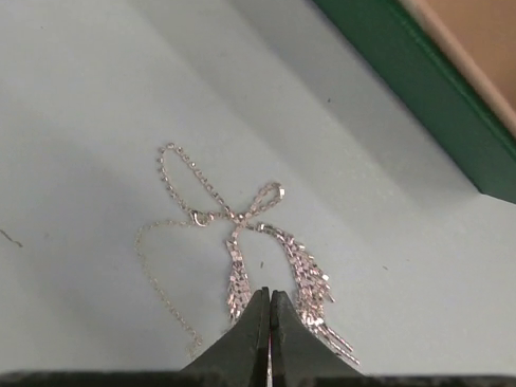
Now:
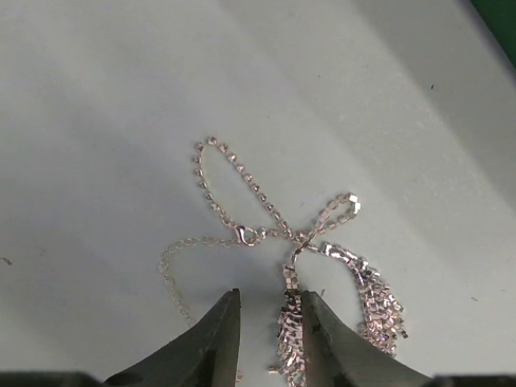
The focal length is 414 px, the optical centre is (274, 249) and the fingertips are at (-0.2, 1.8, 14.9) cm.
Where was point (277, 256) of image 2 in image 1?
[223, 234]
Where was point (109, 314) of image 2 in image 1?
[96, 286]
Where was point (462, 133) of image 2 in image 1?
[356, 134]
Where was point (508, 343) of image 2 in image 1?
[418, 306]
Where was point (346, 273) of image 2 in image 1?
[278, 247]
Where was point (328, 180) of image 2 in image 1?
[258, 173]
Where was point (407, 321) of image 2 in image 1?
[332, 288]
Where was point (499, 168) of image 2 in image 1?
[389, 160]
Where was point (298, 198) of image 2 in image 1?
[237, 187]
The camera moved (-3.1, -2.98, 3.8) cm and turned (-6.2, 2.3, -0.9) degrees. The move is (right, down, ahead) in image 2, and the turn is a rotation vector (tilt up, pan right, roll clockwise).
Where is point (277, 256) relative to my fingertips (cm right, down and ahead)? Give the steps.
Same point in image 1: (223, 234)
Lens distortion: small
Without the rotation = (223, 234) rotated by (6.2, -2.3, 0.9) degrees = (206, 188)
Disparity in x = 206 - 277 = -71 px
Pixels from centre = 206 - 274 = -68 px
Depth = (focal length * move right - pixels from centre * move ahead) / disparity = (414 * (-3.1) - (-68) * 3.8) / (-71) = (-1283.4 - (-258.4)) / (-71) = -1025 / (-71) = 14.4 cm
Right of the camera = (x - centre x) * depth / focal length = (277 - 274) * 14.4 / 414 = 0.1 cm
Down from the camera = (y - centre y) * depth / focal length = (256 - 249) * 14.4 / 414 = 0.2 cm
From the fingertips = (right, down, depth) - fingertips = (0.1, 0.2, 14.4) - (-0.2, 1.8, 14.9) = (0.3, -1.6, -0.5) cm
If I closed now, would that point be between the fingertips? maybe
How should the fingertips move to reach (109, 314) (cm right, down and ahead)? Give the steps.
Same point in image 1: (96, 286)
Lens distortion: small
Without the rotation = (96, 286) rotated by (6.2, -2.3, 0.9) degrees = (76, 238)
Disparity in y = 238 - 314 = -76 px
Pixels from centre = 238 - 249 = -11 px
Depth = (focal length * move down - pixels from centre * move ahead) / disparity = (414 * (-2.98) - (-11) * 3.8) / (-76) = (-1233.72 - (-41.8)) / (-76) = -1191.92 / (-76) = 15.7 cm
Right of the camera = (x - centre x) * depth / focal length = (109 - 274) * 15.7 / 414 = -6.3 cm
Down from the camera = (y - centre y) * depth / focal length = (314 - 249) * 15.7 / 414 = 2.5 cm
From the fingertips = (right, down, depth) - fingertips = (-6.3, 2.5, 15.7) - (-0.2, 1.8, 14.9) = (-6.1, 0.7, 0.8) cm
If I closed now, would that point be between the fingertips? no
